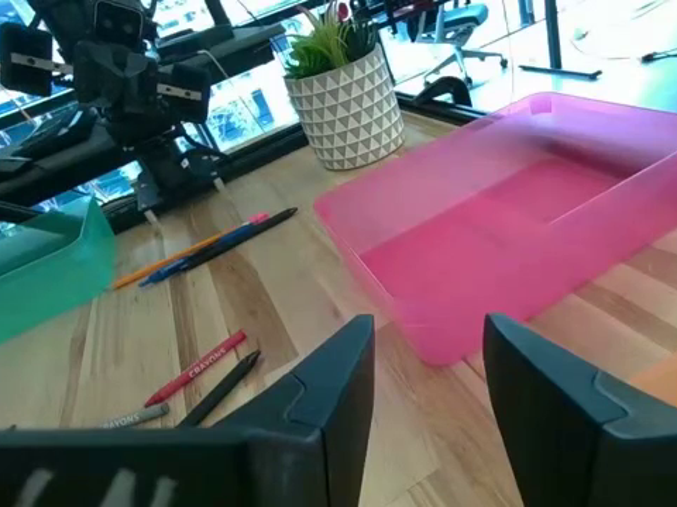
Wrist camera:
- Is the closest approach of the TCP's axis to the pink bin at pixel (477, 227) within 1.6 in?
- No.
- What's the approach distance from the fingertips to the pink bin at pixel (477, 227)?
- 11.8 in.
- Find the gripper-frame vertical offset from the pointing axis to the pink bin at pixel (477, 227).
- 2.6 in down.
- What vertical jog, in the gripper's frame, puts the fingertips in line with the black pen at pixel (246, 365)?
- 5.7 in down.
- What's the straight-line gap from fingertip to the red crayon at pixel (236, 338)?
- 12.1 in.
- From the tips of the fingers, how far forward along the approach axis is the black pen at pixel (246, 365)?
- 7.8 in.
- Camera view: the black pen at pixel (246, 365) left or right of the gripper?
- Left.
